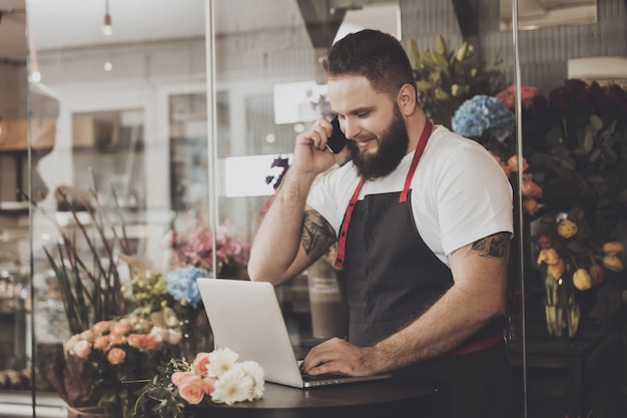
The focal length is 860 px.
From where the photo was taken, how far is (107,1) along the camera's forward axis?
4.12 m

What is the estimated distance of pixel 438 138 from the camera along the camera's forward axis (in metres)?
2.76

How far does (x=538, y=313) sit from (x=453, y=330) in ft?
3.02

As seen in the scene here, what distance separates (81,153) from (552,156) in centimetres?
226

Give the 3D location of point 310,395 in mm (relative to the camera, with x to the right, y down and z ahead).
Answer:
(-6, 471, 2174)

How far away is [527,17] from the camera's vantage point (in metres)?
3.31

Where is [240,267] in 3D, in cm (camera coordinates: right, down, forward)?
(-32, 25, 375)

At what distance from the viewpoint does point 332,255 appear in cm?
349

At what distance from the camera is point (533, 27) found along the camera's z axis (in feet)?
10.8

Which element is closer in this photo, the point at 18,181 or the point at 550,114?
the point at 550,114

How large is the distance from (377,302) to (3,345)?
11.3 feet

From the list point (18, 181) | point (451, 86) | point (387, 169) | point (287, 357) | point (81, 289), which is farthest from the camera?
point (18, 181)

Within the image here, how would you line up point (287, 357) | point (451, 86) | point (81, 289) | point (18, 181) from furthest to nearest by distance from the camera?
1. point (18, 181)
2. point (81, 289)
3. point (451, 86)
4. point (287, 357)

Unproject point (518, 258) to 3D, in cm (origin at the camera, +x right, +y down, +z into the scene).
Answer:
(78, 19, 329)

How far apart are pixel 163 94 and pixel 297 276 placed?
111cm

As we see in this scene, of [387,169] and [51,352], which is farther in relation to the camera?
[51,352]

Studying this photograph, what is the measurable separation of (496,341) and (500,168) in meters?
0.54

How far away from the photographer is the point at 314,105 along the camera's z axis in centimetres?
360

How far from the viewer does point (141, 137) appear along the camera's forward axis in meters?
4.11

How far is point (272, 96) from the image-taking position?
12.2 feet

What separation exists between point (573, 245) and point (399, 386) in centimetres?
126

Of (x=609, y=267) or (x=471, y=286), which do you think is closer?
(x=471, y=286)

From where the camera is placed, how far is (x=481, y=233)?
98.6 inches
